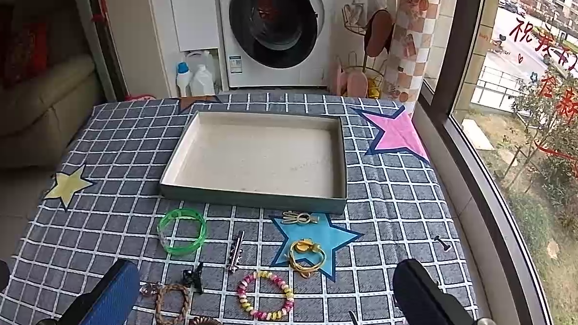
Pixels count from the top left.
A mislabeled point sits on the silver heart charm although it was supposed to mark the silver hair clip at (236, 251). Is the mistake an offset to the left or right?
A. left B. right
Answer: A
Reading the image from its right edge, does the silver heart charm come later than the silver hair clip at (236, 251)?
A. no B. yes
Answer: B
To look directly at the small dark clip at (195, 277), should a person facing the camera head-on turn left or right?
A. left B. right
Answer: B
